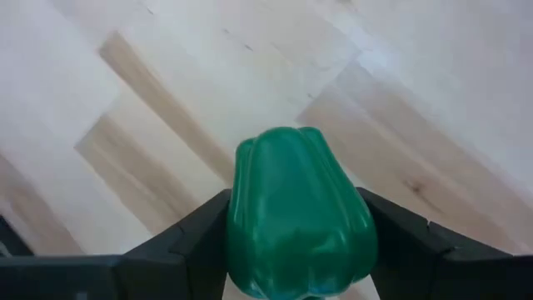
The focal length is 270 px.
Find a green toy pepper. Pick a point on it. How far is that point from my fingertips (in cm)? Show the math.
Where the fingertips would meet: pixel (294, 198), depth ≈ 10.9 cm
Green toy pepper: pixel (302, 241), depth ≈ 6.7 cm
Ahead = object depth − fingertip depth = 6.7 − 10.9 = -4.2 cm
Right of the fingertips ≈ -0.2 cm
Down from the fingertips ≈ 0.4 cm
Total distance = √(ahead² + right² + down²) = √((-4.2)² + (-0.2)² + 0.4²) = 4.2 cm
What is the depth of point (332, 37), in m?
0.119
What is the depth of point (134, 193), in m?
0.129
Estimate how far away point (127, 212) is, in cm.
12.9
